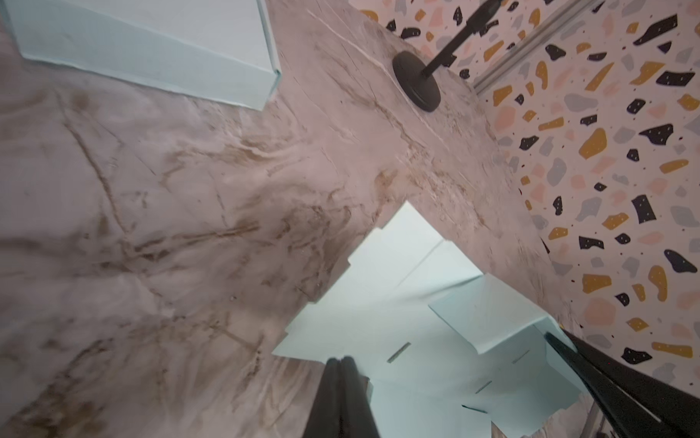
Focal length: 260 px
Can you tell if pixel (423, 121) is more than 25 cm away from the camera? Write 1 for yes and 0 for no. 1
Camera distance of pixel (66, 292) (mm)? It's about 124 mm away.
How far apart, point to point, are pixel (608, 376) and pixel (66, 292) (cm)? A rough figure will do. Best guess: 30 cm.
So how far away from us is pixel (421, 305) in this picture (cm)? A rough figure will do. Estimated at 15 cm.
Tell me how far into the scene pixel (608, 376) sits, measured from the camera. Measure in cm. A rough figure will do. Depth: 16 cm.
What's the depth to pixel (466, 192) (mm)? I'd say 462 mm.
